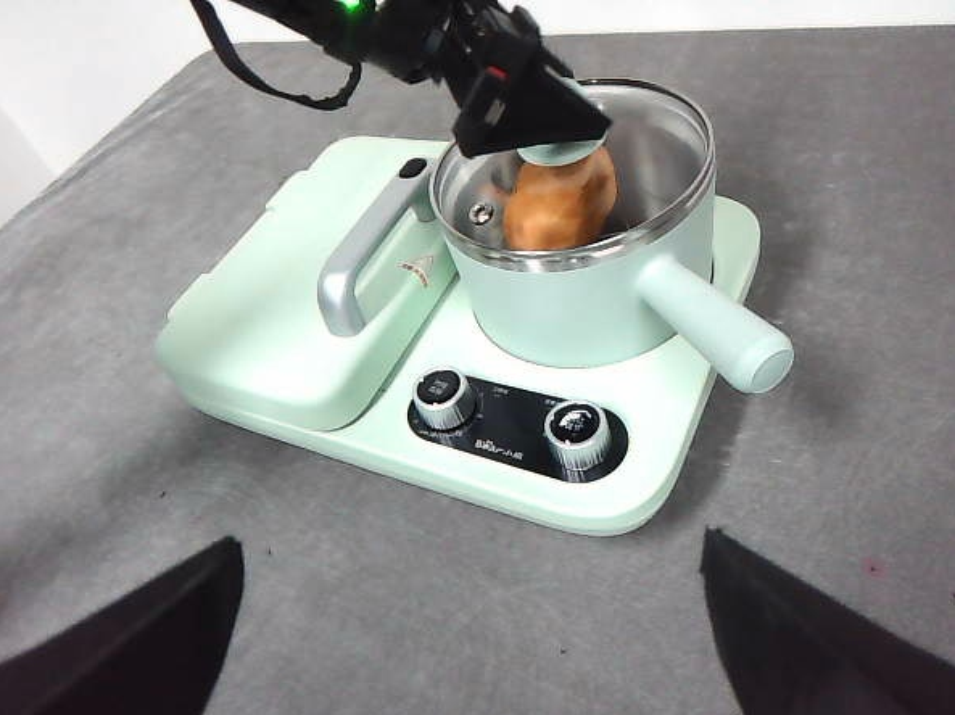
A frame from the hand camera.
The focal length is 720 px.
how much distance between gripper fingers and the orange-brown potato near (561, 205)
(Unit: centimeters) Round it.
About 32cm
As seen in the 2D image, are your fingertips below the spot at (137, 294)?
Yes
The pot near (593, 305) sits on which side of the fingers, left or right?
Right
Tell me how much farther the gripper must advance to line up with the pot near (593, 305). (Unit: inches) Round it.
About 11in
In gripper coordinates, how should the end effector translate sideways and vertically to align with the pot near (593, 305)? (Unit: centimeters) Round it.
Right by 6cm, down by 3cm
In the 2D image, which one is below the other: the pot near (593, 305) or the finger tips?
The finger tips
